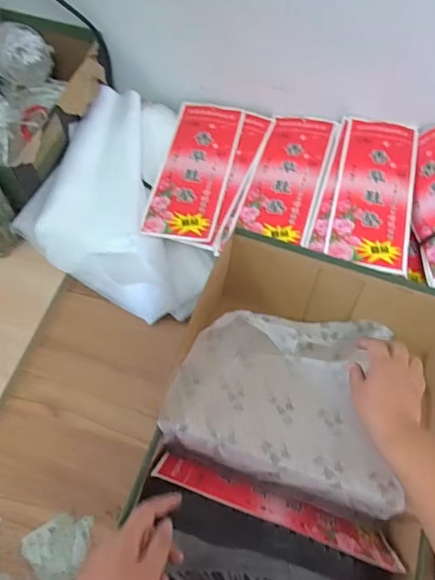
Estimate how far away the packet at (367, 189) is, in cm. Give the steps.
Edges: (387, 122), (365, 266)
Actual size: about 23.3 cm
Size in pixels = sqrt((387 - 365)^2 + (266 - 122)^2) = 146 px
Focal length: about 470 px
Distance = focal length * actual size / size in pixels = 470 * 23.3 / 146 = 75.0 cm
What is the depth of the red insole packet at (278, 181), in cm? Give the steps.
Edges: (303, 117), (267, 237)
Actual size: about 20.7 cm
Size in pixels = sqrt((303 - 267)^2 + (237 - 117)^2) = 125 px
Distance = focal length * actual size / size in pixels = 470 * 20.7 / 125 = 77.8 cm
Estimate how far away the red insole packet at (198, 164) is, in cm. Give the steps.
Edges: (211, 105), (174, 239)
Actual size: about 23.9 cm
Size in pixels = sqrt((211 - 174)^2 + (239 - 105)^2) = 139 px
Distance = focal length * actual size / size in pixels = 470 * 23.9 / 139 = 80.8 cm
